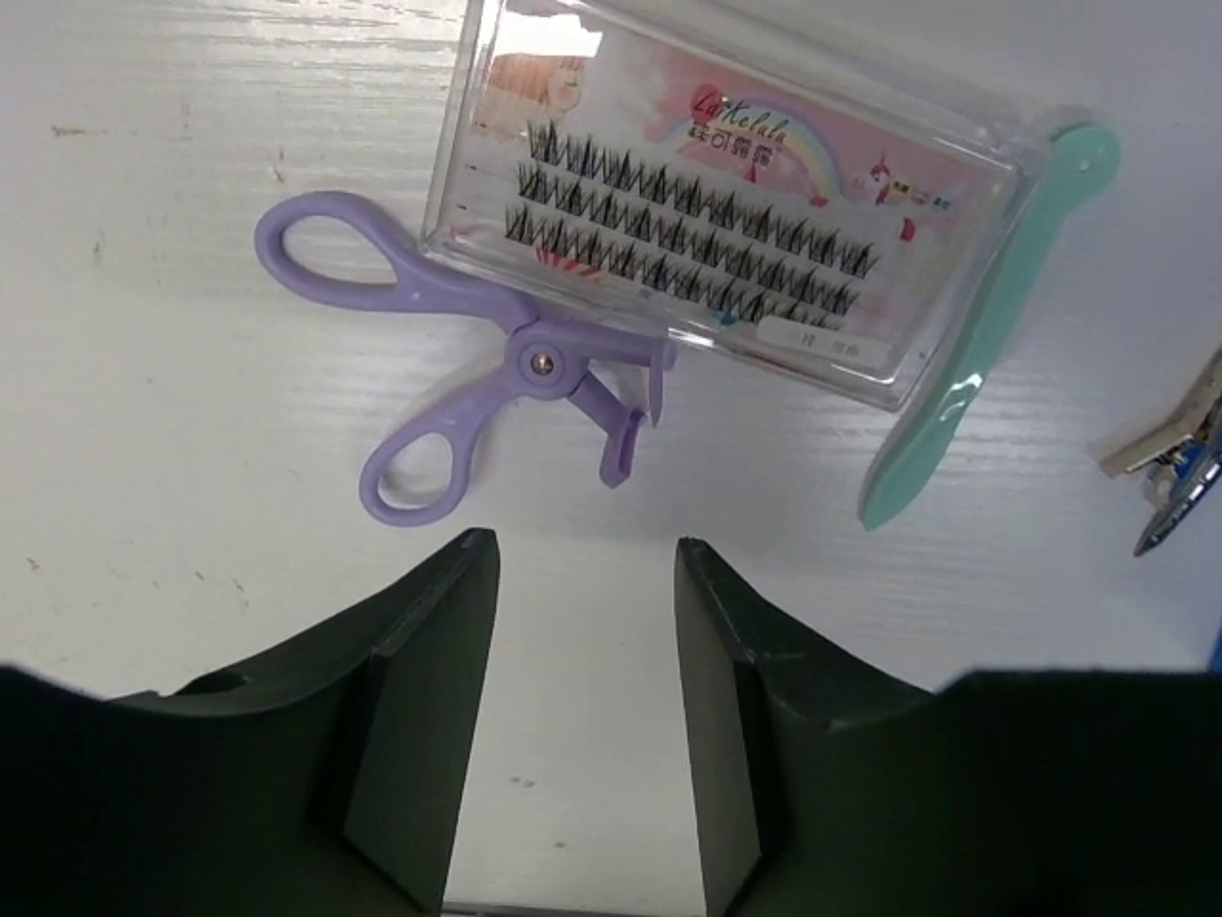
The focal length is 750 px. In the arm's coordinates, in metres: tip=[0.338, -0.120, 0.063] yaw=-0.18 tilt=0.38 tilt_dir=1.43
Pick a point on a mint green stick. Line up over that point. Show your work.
Mint green stick: pixel (1083, 167)
Spot straight below the gripper: (592, 432)
Gap right in the image ≈ 0.105 m
Gap up in the image ≈ 0.067 m
Image right, in the arm's axes = (cos(yaw), sin(yaw)) = (cos(-0.18), sin(-0.18)) = (0.984, -0.179)
Image up, in the arm's axes = (-sin(yaw), cos(yaw)) = (0.179, 0.984)
Move = gap right * image right + gap up * image up = 0.105 * (0.984, -0.179) + 0.067 * (0.179, 0.984) = (0.115, 0.047) m
New position = tip + move = (0.338, -0.120) + (0.115, 0.047) = (0.453, -0.073) m
Distance to move = sqrt(0.115^2 + 0.047^2) = 0.124 m
Lined up before moving (within 0.02 m)? 0.124 >= 0.02, so no
